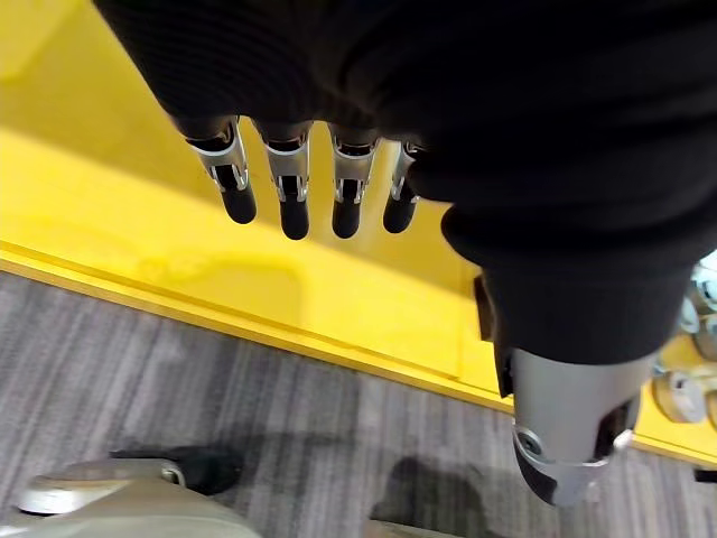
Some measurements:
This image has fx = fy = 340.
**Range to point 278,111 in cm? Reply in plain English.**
The depth is 7.9 cm.

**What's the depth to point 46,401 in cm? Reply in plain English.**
Depth: 48.7 cm.

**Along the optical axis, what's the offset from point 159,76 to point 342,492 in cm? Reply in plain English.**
53.4 cm farther.

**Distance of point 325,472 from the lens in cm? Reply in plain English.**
It's about 59.9 cm away.

